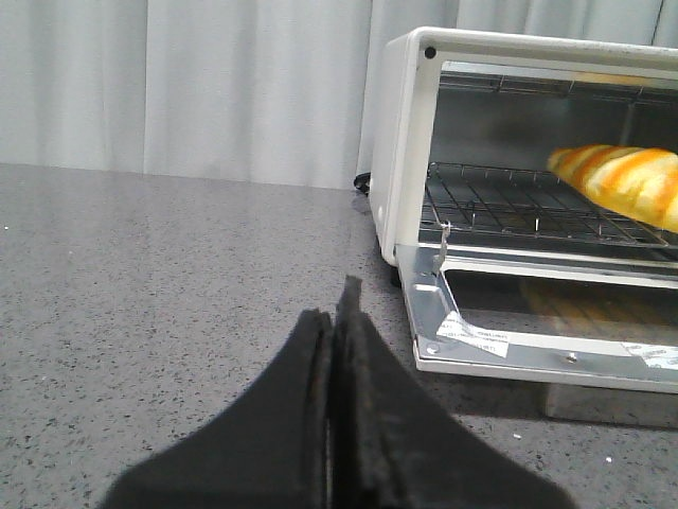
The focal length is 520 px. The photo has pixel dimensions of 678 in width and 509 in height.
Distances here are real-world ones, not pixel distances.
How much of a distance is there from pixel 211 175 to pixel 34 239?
1.044 feet

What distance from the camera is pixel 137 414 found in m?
0.26

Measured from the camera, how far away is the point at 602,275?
1.293 ft

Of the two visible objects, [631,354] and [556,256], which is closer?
[631,354]

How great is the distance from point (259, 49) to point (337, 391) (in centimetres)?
68.8

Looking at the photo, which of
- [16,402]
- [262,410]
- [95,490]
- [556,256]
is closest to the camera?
[262,410]

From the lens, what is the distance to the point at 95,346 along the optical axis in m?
0.32

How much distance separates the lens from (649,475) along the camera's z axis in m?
0.25

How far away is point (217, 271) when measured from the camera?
0.44 m

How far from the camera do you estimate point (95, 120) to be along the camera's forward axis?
2.424ft

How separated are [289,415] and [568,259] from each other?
1.289ft

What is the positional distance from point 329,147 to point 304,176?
5.8 cm

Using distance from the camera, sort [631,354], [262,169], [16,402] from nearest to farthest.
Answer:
[16,402]
[631,354]
[262,169]

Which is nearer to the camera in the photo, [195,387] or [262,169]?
[195,387]

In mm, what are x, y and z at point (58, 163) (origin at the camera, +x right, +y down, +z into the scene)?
(-407, -97, 758)

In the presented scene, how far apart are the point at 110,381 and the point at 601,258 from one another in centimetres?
36.9

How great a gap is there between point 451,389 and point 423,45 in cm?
23.0

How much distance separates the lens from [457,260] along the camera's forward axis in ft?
1.30

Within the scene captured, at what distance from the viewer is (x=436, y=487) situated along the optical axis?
0.185 ft

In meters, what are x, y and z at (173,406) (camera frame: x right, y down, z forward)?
(-0.085, 0.090, 0.267)

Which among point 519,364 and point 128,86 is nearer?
point 519,364

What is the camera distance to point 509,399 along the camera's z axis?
296mm

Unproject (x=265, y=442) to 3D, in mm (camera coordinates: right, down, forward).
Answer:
(-9, 27, 65)
